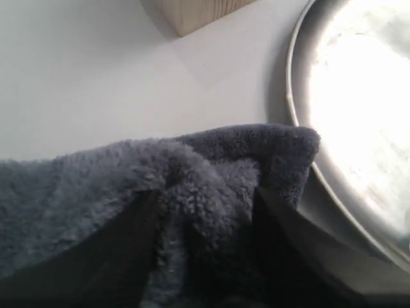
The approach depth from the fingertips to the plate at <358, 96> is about 11.1 centimeters.
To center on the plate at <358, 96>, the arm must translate right.
